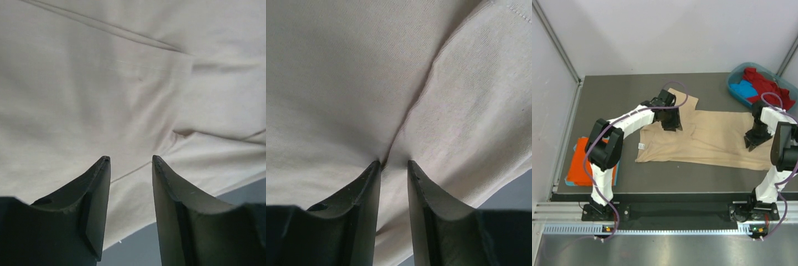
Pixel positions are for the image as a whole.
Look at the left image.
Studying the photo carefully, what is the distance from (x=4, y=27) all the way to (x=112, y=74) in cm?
7.5

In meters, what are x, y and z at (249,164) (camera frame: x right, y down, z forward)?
(0.169, 0.046, 0.316)

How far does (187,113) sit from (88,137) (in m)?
0.105

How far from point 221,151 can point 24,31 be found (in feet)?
0.797

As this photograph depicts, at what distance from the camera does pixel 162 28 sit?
171 mm

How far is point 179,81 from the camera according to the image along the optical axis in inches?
7.85

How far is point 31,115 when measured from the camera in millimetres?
149

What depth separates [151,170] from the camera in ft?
0.745

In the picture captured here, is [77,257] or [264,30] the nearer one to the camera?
[77,257]

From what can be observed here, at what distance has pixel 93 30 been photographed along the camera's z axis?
0.150 meters

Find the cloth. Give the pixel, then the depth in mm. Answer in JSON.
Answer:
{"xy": [60, 83], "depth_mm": 152}

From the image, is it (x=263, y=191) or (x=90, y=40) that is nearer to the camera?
(x=90, y=40)

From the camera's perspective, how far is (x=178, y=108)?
213 mm

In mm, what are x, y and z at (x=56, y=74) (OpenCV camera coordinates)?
(-53, -41, 149)

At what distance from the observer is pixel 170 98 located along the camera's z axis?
202mm

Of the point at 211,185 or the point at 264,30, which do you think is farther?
the point at 211,185

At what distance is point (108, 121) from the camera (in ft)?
0.589

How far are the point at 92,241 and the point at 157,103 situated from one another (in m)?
0.136
